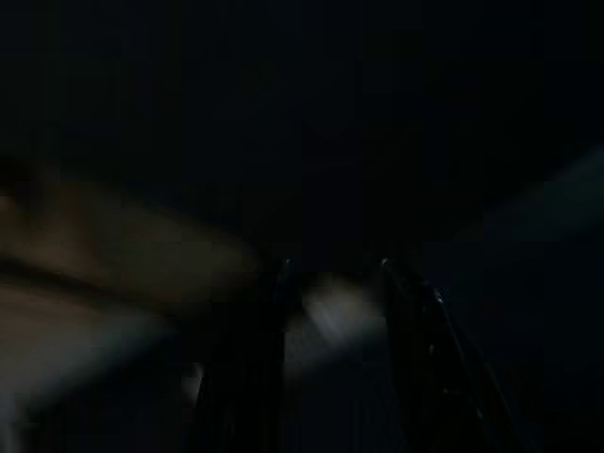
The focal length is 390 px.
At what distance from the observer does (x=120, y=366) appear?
0.782 m

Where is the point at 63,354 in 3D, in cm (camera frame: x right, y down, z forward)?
(-54.2, 28.8, 85.0)

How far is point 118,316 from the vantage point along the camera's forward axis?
32.34 inches

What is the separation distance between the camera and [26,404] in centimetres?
86.2

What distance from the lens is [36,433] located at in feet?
2.696

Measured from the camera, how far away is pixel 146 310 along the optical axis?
79.9 cm

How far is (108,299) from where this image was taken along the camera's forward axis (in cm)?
81.1

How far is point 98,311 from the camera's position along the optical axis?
83.5 cm

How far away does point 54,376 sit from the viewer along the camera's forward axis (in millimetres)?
842

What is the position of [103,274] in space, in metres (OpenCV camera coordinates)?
(-0.415, 0.099, 0.780)

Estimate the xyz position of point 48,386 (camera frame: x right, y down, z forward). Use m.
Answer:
(-0.573, 0.358, 0.846)

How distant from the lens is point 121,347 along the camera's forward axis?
2.610ft
